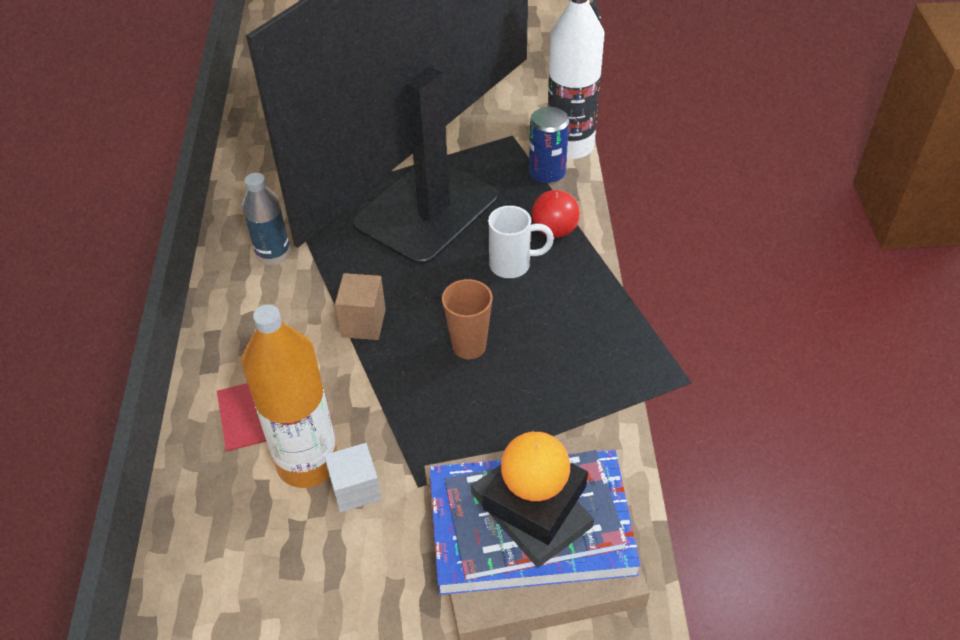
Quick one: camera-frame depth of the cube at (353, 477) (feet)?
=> 4.3 ft
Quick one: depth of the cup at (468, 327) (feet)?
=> 4.7 ft
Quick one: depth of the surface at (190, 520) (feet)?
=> 4.3 ft
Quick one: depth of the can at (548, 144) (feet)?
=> 5.5 ft
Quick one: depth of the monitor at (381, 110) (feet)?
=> 4.8 ft
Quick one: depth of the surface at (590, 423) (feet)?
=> 4.6 ft
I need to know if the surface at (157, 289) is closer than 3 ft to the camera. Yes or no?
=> no
